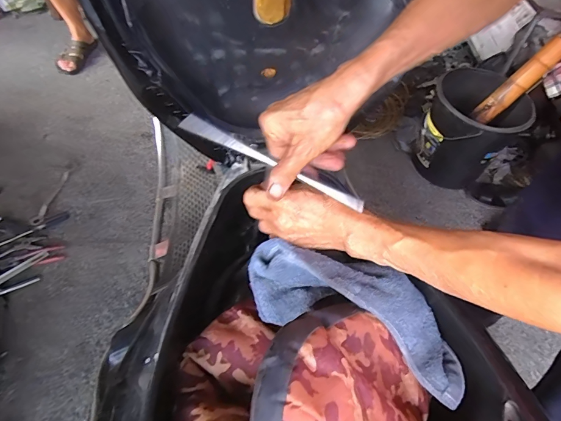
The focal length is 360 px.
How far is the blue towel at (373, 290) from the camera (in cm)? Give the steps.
Endpoints: (248, 267), (461, 367)
Physical span ≈ 24.3 cm
Apparent span = √((461 - 248)² + (367 - 267)²) = 235 px
Distance = focal length × physical span / apparent span = 360 × 24.3 / 235 = 37.2 cm
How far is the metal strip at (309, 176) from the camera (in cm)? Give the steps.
Endpoints: (185, 117), (364, 203)
Physical span ≈ 19.5 cm
Apparent span = √((364 - 185)² + (203 - 117)²) = 199 px
Distance = focal length × physical span / apparent span = 360 × 19.5 / 199 = 35.3 cm
